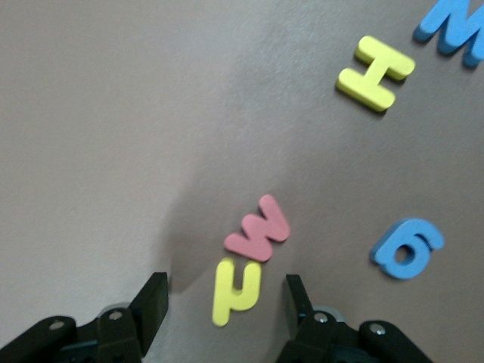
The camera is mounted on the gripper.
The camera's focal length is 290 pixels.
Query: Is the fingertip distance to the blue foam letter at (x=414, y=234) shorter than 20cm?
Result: yes
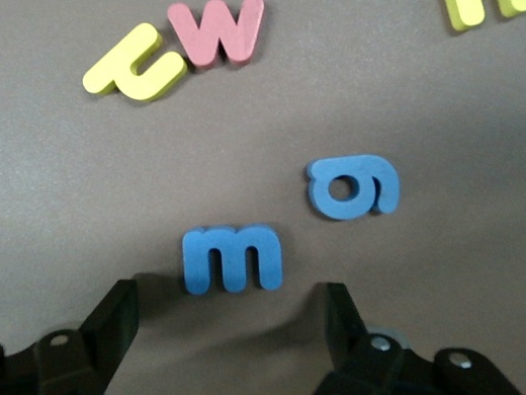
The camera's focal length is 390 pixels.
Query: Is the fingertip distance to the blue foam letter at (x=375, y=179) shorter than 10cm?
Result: yes
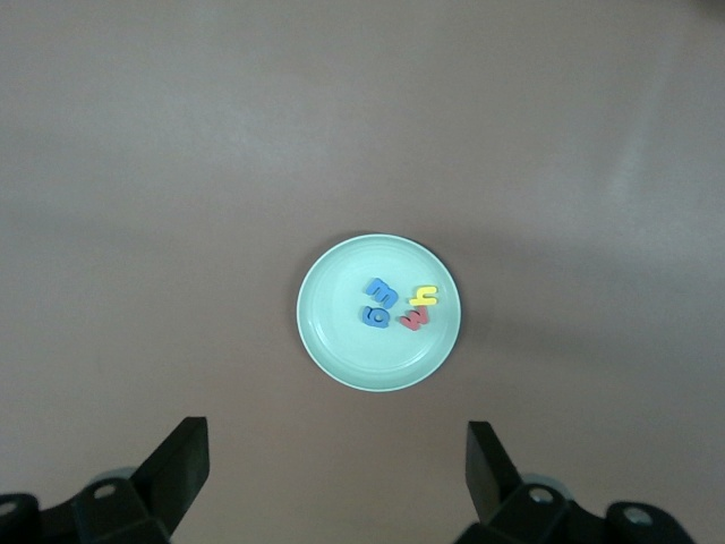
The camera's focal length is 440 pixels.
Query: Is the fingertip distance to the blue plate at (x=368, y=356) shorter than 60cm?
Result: yes
